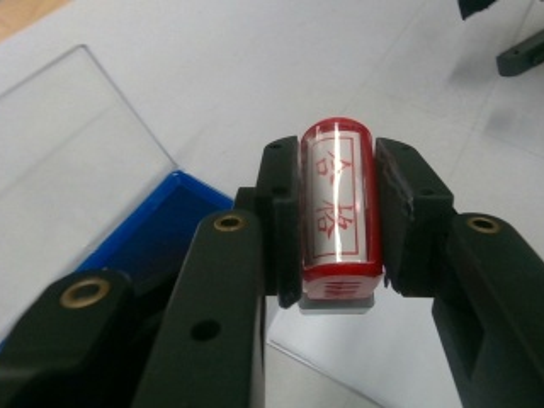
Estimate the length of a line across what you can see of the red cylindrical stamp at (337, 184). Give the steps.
Physical size ≈ 5.4 cm
Opposite edges: (335, 118), (343, 299)
Size in the image = sqrt((343 - 335)^2 + (299 - 118)^2) = 181 px
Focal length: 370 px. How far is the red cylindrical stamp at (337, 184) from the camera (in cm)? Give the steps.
Depth = focal length * physical size / size in the image = 370 * 5.4 / 181 = 11.0 cm
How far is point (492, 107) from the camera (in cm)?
29.1
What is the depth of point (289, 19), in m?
0.348
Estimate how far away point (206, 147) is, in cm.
26.4
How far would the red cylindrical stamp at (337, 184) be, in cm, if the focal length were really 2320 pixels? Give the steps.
Depth = focal length * physical size / size in the image = 2320 * 5.4 / 181 = 69.2 cm
